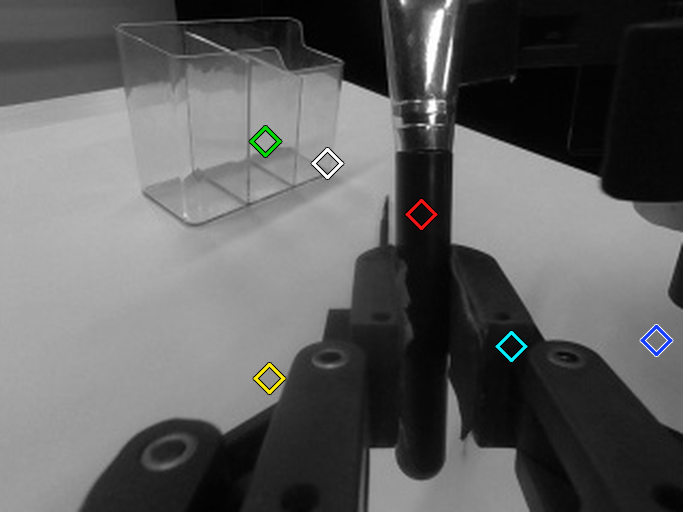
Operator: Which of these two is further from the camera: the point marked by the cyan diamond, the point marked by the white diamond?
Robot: The point marked by the white diamond
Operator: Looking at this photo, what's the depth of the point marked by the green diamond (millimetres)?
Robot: 291 mm
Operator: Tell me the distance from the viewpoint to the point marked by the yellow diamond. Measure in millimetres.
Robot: 204 mm
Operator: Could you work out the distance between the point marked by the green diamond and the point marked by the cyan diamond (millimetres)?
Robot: 253 mm
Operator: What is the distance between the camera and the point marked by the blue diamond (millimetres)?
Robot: 250 mm
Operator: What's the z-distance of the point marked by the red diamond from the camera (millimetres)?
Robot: 82 mm
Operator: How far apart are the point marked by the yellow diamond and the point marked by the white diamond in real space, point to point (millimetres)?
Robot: 194 mm
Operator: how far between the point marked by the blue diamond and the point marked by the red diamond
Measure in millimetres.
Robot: 242 mm
